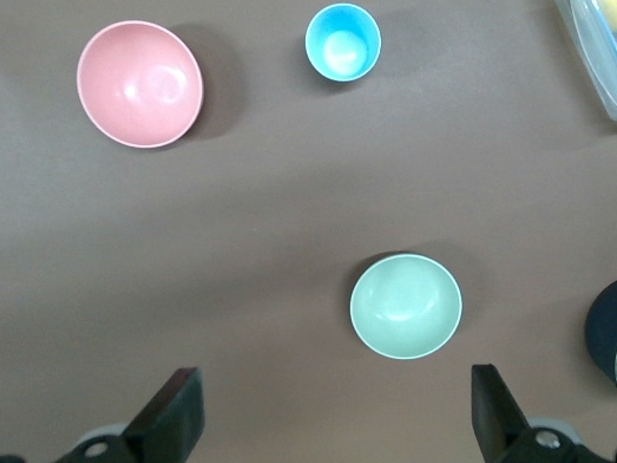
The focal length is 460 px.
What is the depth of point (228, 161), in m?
0.561
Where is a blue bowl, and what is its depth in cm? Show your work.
Pixel: (343, 38)
Opposite edges: (343, 4), (343, 80)
Size in pixels = 80 - 4 = 76 px
Actual size: about 8.1 cm
Depth = focal length * actual size / size in pixels = 460 * 8.1 / 76 = 49.0 cm
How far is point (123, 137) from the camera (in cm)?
52.6
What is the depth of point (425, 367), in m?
0.622
